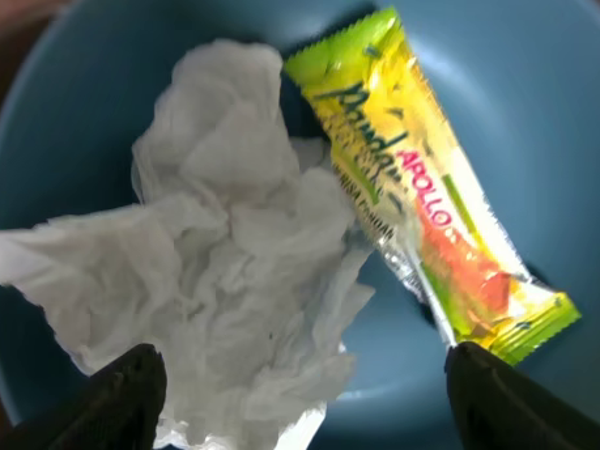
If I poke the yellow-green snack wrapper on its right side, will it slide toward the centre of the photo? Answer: yes
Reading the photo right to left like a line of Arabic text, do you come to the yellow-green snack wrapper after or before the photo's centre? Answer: before
